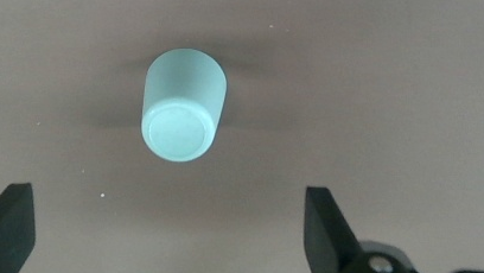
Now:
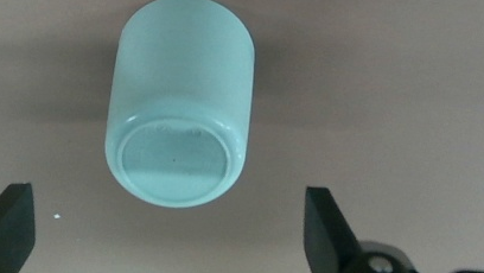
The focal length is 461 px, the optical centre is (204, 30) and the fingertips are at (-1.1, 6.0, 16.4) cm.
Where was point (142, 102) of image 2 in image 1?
[160, 101]
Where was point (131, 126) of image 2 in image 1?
[154, 114]
